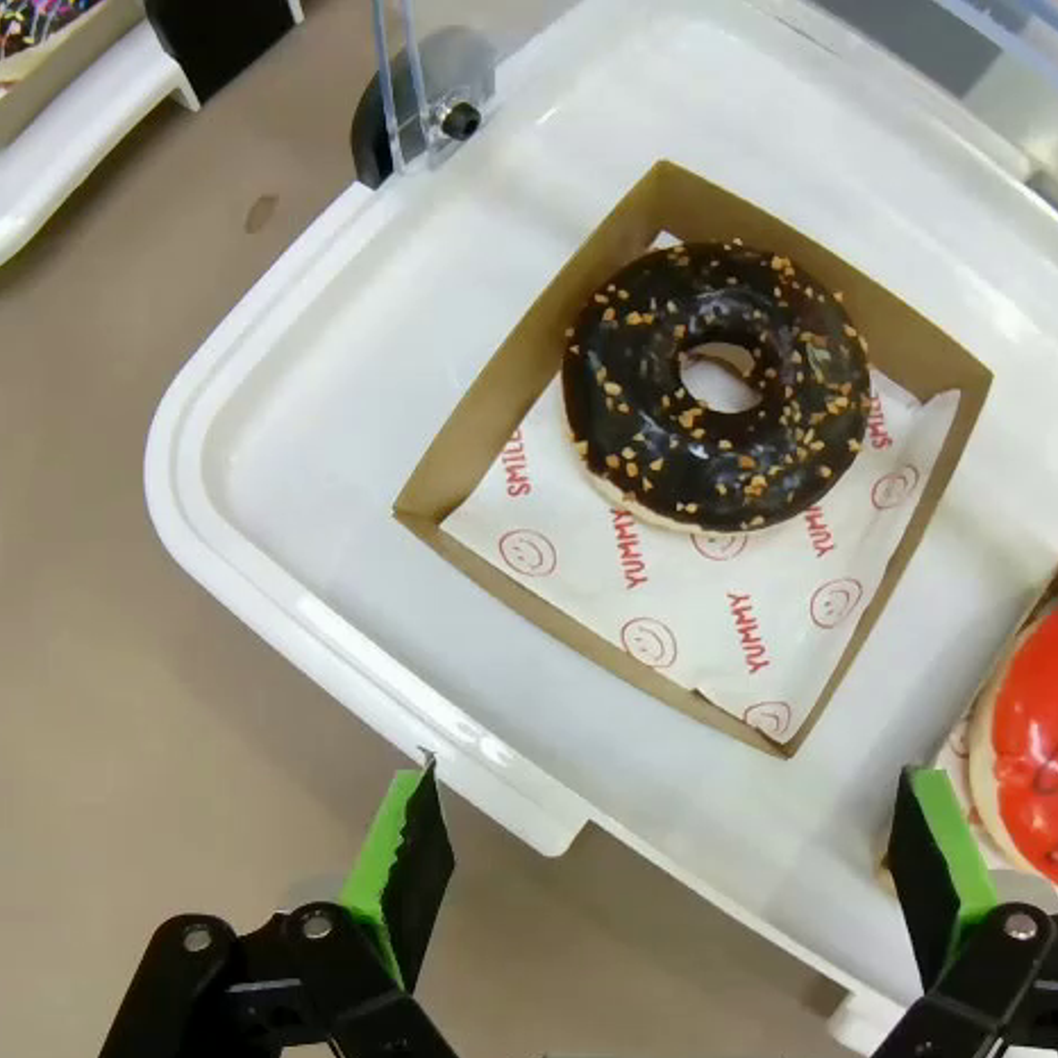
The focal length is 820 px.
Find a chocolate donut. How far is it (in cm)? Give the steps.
Pixel: (689, 464)
Opposite edges: (564, 394), (868, 379)
Size in pixels = √((868 - 564)² + (394 - 379)²) = 304 px
Actual size ≈ 8.9 cm
Depth = focal length · actual size / size in pixels = 820 · 8.9 / 304 = 24.0 cm
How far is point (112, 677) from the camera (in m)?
0.227
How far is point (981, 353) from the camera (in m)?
0.280
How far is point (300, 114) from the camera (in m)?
0.266
